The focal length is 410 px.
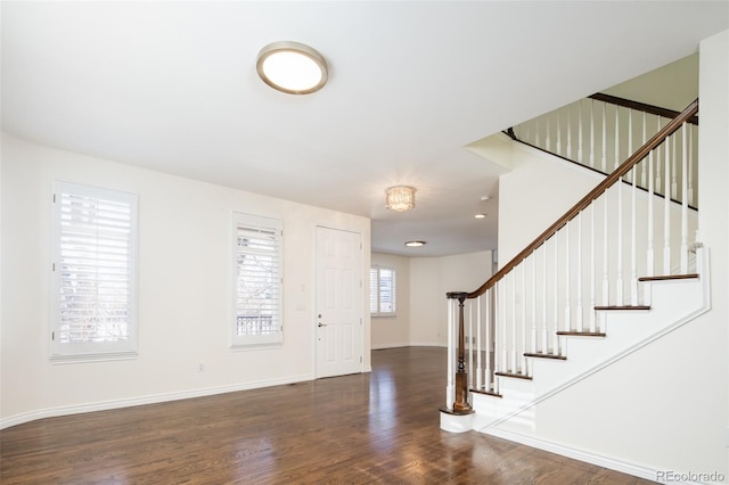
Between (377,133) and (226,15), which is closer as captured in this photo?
(226,15)

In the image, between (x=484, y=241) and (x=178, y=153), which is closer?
(x=178, y=153)

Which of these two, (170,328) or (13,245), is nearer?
(13,245)

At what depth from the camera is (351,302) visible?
6.73 metres

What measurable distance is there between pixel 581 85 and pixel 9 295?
5043 millimetres

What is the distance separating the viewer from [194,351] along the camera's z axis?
16.0 ft

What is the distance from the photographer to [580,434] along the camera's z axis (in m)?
2.92

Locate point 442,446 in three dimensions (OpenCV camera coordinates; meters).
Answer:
(0.61, 1.61, 3.20)

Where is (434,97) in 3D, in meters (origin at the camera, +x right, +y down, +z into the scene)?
(0.51, -1.07, 2.98)

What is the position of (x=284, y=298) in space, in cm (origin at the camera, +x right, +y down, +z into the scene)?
(-115, 81, 582)

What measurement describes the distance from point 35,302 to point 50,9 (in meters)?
2.92

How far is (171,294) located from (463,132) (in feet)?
12.1

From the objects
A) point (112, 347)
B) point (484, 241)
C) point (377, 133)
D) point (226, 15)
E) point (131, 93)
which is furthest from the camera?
point (484, 241)

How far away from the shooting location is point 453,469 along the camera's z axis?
277cm

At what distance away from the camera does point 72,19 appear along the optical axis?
220 centimetres

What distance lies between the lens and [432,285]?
11469 millimetres

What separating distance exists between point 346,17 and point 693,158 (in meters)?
3.74

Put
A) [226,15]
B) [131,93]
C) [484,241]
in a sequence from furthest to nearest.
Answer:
1. [484,241]
2. [131,93]
3. [226,15]

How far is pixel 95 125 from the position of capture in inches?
139

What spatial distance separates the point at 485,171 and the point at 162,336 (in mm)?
4103

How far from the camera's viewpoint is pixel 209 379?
4.96m

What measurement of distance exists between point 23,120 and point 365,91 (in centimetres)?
296

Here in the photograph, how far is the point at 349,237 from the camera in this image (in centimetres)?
680
